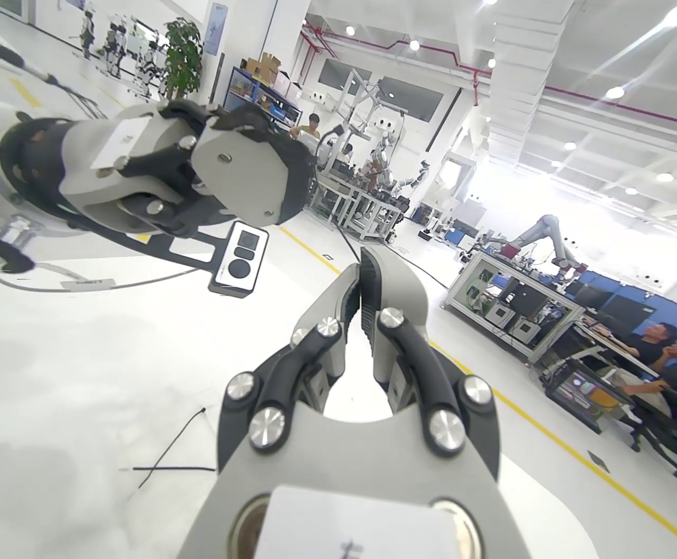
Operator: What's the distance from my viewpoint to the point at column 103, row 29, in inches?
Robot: 165
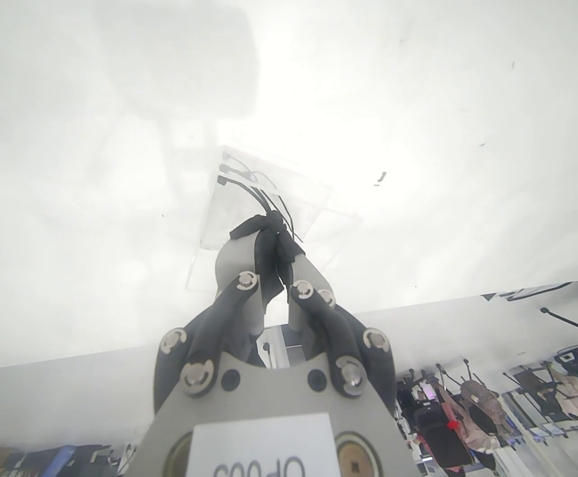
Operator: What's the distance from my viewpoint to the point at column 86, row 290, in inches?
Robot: 7
